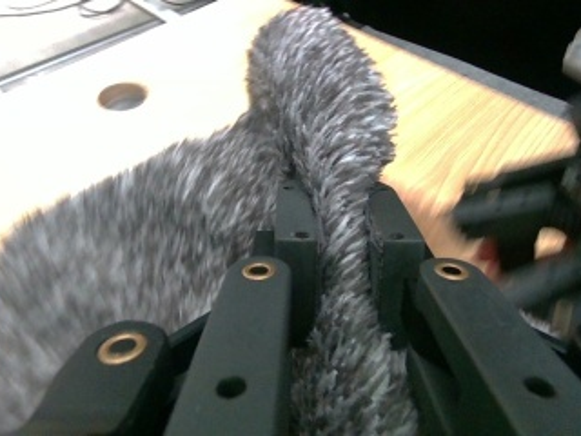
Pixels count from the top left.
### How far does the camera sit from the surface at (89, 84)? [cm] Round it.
I'd say 39 cm.

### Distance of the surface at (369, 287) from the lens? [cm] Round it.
I'd estimate 9 cm.

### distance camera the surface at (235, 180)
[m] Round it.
0.15 m, roughly.

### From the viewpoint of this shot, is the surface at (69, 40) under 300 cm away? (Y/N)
Y

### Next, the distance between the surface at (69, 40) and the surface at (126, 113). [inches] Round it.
Looks like 62 in.

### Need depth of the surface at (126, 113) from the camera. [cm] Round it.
Its depth is about 37 cm.

